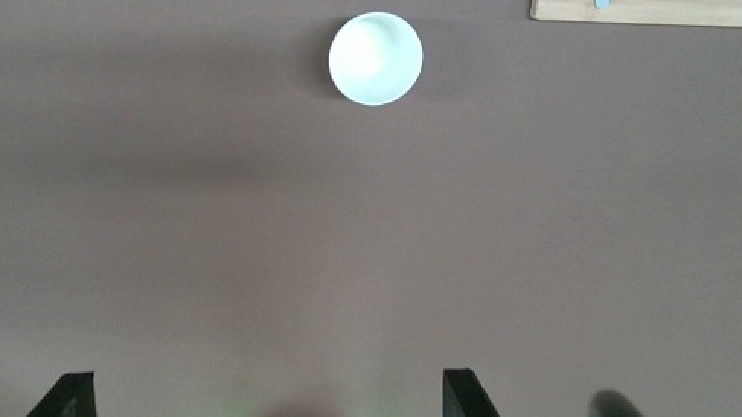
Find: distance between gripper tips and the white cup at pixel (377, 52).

431 mm.

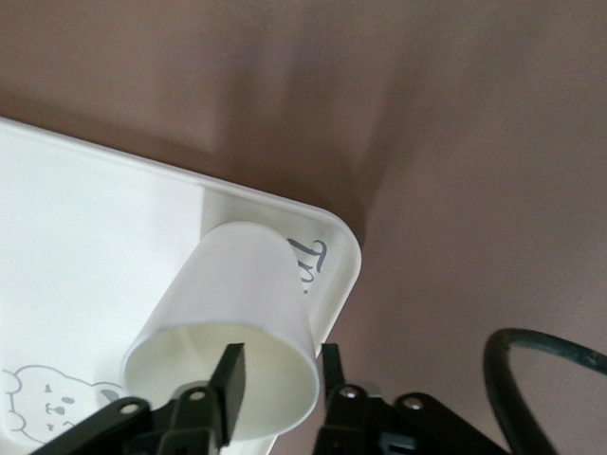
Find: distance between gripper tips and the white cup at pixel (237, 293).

47 mm.

